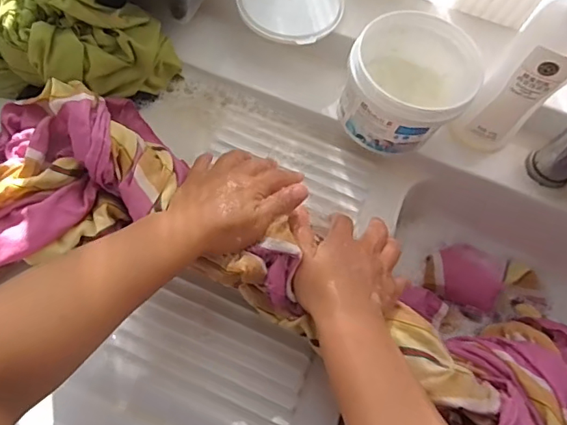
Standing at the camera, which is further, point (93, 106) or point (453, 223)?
point (453, 223)

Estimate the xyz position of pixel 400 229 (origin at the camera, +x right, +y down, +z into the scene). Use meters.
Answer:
(0.144, 0.022, 0.672)

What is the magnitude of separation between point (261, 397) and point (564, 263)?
45.2 cm

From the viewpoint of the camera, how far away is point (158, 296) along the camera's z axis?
49.0 cm

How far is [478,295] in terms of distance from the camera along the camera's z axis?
25.80 inches

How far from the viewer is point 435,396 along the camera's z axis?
1.463ft

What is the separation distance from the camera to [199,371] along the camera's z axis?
475mm

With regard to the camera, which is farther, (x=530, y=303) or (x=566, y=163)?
(x=530, y=303)

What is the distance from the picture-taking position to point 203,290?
1.655 ft

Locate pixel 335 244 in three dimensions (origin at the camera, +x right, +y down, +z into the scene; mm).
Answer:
(44, 29, 468)

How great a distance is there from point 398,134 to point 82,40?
356 mm

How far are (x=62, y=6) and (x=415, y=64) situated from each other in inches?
15.64

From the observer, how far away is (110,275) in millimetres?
342

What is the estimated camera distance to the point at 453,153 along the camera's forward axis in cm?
67.1

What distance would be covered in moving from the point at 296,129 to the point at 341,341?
0.30 metres

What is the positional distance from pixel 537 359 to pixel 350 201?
0.779 ft

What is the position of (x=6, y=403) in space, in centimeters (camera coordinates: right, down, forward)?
(-16.5, 11.5, 28.1)

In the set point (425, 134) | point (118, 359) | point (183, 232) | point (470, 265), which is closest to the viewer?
point (183, 232)

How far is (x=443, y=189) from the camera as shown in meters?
0.66

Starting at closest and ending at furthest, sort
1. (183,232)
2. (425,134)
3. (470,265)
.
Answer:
(183,232) < (425,134) < (470,265)

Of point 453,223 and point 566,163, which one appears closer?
point 566,163

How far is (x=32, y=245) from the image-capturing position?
42.8cm

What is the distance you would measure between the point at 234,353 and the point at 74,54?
1.174 feet
